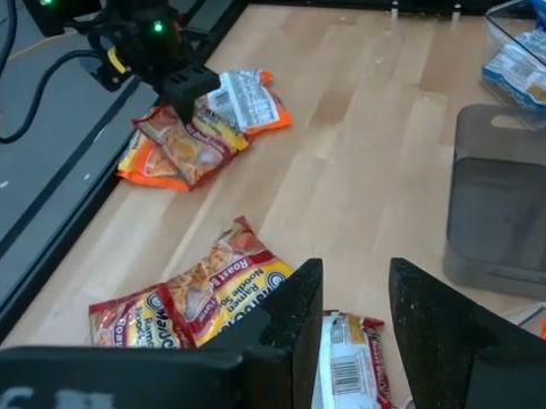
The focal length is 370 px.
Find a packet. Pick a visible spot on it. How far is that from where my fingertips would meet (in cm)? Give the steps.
Where the fingertips would meet: pixel (354, 272), depth ≈ 11.0 cm
Packet: pixel (217, 291), depth ≈ 37.5 cm
Ahead = object depth - fingertip depth = 37.5 - 11.0 = 26.5 cm
Right of the fingertips ≈ -11.5 cm
Down from the fingertips ≈ 6.6 cm
Straight-line distance = √(ahead² + right² + down²) = √(26.5² + (-11.5)² + 6.6²) = 29.6 cm
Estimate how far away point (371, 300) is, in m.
0.396
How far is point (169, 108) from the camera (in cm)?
50.0
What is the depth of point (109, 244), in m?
0.478
